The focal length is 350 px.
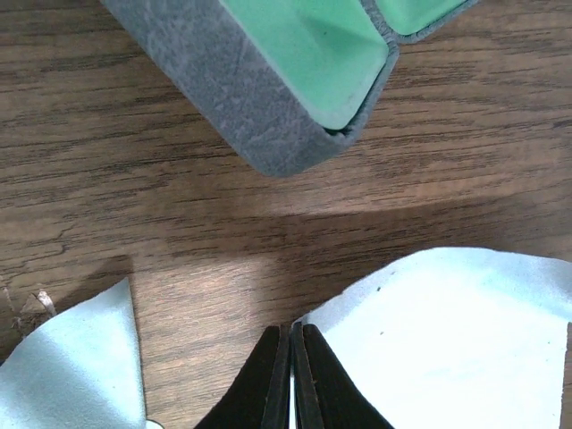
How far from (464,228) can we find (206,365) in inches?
4.36

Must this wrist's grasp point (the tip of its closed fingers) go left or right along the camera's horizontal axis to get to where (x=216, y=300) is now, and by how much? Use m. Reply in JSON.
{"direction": "left", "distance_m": 0.026}

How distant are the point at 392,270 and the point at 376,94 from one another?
7.6 centimetres

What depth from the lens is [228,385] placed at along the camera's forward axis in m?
0.134

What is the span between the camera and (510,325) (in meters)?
0.146

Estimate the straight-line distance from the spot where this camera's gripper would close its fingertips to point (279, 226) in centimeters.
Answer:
4.1

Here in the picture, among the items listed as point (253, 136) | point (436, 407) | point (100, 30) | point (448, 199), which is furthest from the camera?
point (436, 407)

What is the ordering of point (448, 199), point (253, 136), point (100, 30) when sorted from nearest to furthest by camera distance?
point (253, 136)
point (100, 30)
point (448, 199)

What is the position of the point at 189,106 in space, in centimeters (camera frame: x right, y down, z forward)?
(-3.1, -3.4, 10.6)

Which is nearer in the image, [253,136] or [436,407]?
[253,136]

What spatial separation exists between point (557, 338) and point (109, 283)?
0.606ft

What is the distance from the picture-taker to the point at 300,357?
7.5cm

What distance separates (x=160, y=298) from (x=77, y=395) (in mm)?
40

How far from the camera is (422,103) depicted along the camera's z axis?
0.388 ft

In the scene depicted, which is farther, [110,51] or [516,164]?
[516,164]

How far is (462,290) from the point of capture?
137 mm

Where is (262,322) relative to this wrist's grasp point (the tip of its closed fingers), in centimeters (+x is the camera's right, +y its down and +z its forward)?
(-1.1, 0.4, 3.4)

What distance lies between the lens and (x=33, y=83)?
0.320ft

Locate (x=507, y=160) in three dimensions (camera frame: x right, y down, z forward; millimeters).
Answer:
(81, -21, 129)

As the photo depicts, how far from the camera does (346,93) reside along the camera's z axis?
6.8 centimetres

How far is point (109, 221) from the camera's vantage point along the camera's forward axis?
4.36 inches

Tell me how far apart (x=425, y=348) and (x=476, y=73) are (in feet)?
0.346

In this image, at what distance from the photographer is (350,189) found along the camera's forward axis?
0.122m

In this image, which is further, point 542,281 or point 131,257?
point 542,281

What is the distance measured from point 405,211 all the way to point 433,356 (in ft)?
0.210

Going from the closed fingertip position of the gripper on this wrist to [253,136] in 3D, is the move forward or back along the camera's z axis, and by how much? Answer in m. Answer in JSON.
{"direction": "back", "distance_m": 0.039}

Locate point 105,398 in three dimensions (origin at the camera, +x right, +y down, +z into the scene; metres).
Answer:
(-0.064, 0.062, 0.120)
